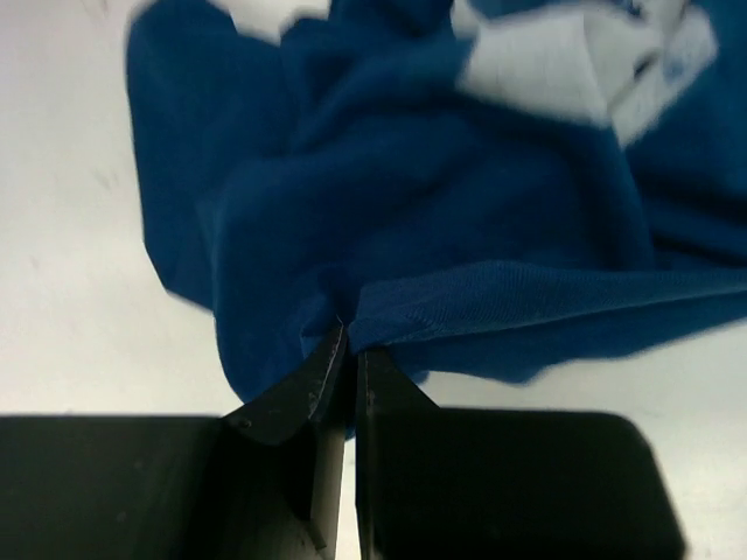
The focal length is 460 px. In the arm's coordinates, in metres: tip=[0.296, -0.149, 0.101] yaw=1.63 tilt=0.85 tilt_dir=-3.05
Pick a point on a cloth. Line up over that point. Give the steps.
Cloth: at (494, 186)
Where the gripper would land: (352, 338)
Offset right in the image ~ 0.051 m
Offset up in the image ~ 0.054 m
Image right, in the arm's axes = (cos(yaw), sin(yaw)) = (cos(1.63), sin(1.63)) = (-0.059, 0.998)
Image up, in the arm's axes = (-sin(yaw), cos(yaw)) = (-0.998, -0.059)
Move = offset right * image right + offset up * image up = 0.051 * (-0.059, 0.998) + 0.054 * (-0.998, -0.059) = (-0.057, 0.048) m
Target = tip + move = (0.296, -0.149) + (-0.057, 0.048) = (0.239, -0.101) m
Length of the move = sqrt((-0.057)**2 + 0.048**2) = 0.075 m
Lined up already (within 0.02 m)? 0.075 >= 0.02, so no
